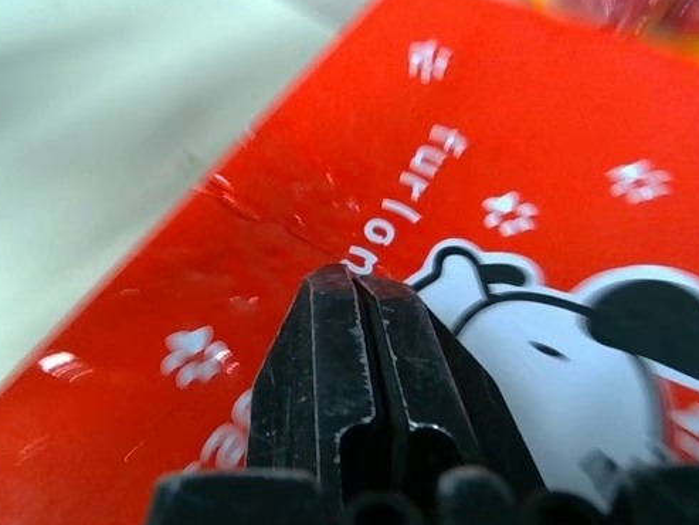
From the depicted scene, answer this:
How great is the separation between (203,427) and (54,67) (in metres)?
0.231

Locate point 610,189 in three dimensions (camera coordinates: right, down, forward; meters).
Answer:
(0.061, -0.017, 0.135)

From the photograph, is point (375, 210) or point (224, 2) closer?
point (375, 210)

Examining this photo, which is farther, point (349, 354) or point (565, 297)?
point (565, 297)

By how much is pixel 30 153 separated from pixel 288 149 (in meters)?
0.144

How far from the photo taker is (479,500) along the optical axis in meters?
0.057

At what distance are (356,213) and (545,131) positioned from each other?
0.175 ft

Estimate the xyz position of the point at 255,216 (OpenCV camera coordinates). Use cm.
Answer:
(-2.3, -1.1, 13.6)

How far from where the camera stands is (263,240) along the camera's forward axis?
0.431ft

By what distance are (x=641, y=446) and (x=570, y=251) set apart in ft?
0.141

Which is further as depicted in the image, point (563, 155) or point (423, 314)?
point (563, 155)

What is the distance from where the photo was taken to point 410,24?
0.169 metres

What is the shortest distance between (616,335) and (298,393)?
0.252 feet

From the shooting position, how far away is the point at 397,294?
3.25 inches

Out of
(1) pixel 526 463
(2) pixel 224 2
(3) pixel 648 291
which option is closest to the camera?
(1) pixel 526 463

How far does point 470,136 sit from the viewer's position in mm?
146

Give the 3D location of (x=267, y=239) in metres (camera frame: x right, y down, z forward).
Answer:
(-0.020, -0.006, 0.132)

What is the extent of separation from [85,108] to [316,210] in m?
0.168

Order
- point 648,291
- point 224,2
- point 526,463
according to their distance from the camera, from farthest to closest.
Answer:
1. point 224,2
2. point 648,291
3. point 526,463

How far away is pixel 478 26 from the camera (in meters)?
0.166

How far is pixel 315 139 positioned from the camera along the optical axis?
14.9 cm

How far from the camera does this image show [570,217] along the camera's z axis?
0.132 metres

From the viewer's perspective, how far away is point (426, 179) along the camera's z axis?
0.462 feet
